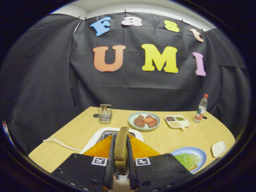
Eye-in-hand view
nearer item, the surface at (x=81, y=67) vs the surface at (x=132, y=115): the surface at (x=132, y=115)
camera depth of the surface at (x=145, y=52): 68.3 centimeters
camera-to-surface at (x=70, y=80) distance: 69.0 centimeters
